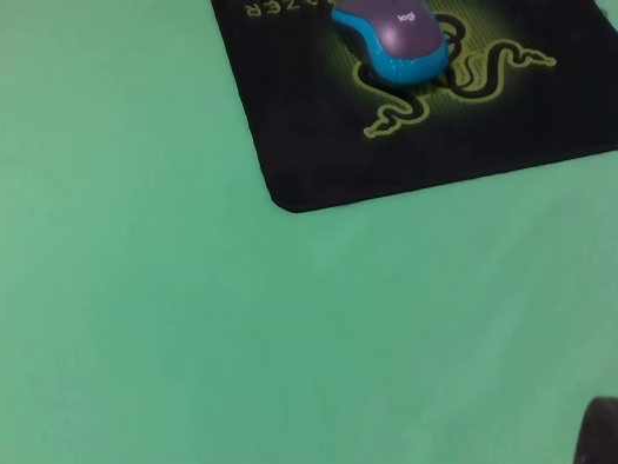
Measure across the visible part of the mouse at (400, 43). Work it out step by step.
Physical size ~ 7.0 cm
Edge pixels: (346, 43), (446, 43)
Size in the image = 446 - 346 = 100 px
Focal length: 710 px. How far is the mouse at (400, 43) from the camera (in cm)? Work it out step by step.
Depth = focal length * physical size / size in the image = 710 * 7.0 / 100 = 49.7 cm
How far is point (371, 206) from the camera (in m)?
0.451
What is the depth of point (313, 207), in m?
0.449
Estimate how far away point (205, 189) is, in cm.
45.9
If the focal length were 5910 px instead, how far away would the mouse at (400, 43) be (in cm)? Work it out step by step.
Depth = focal length * physical size / size in the image = 5910 * 7.0 / 100 = 413.7 cm
